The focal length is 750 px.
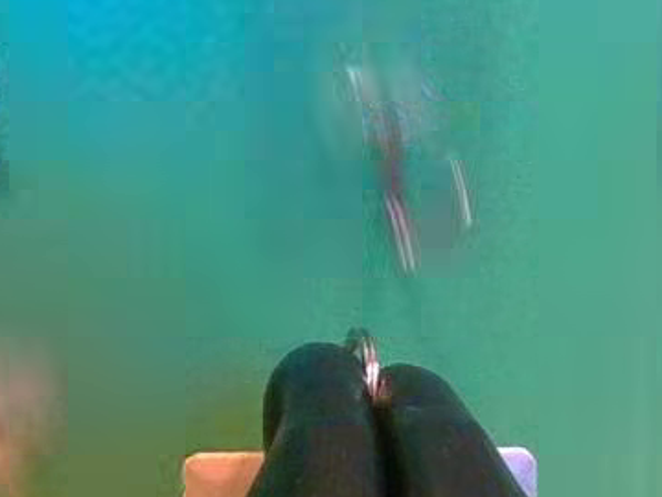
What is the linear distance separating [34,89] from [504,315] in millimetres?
116

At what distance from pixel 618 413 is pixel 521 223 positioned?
0.213ft

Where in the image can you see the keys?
[363, 354]

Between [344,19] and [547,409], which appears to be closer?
[344,19]

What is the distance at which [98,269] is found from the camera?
138 millimetres

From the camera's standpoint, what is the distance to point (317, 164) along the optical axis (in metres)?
0.156

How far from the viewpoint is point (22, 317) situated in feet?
0.436

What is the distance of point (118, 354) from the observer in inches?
5.55

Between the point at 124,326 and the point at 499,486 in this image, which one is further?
the point at 124,326

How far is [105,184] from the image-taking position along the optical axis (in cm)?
13.7

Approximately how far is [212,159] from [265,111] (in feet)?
0.048

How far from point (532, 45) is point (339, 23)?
51mm

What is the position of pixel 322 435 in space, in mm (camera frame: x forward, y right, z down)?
(72, -1, 18)

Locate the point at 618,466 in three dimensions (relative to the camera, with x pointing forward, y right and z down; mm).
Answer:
(207, 80, 61)

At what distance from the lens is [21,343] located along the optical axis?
133 mm

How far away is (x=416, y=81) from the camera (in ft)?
0.542

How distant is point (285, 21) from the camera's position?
0.494 ft

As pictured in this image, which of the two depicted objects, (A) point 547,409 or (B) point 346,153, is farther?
(A) point 547,409
